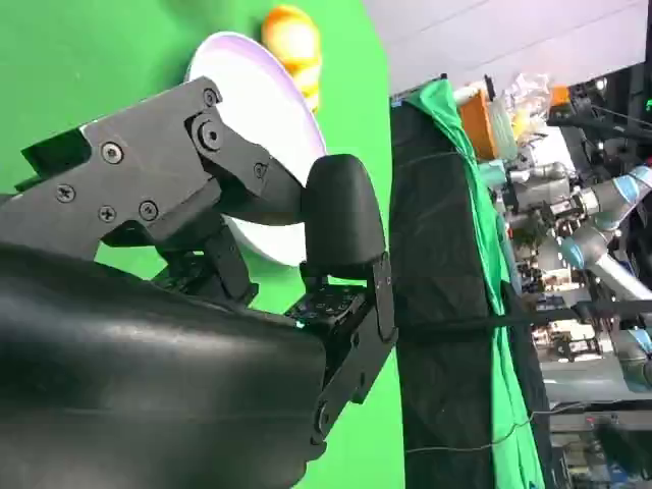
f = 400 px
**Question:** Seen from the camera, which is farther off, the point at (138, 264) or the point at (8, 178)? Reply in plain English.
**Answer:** The point at (138, 264) sits farther back.

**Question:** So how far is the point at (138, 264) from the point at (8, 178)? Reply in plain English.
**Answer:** My estimate is 0.080 meters.

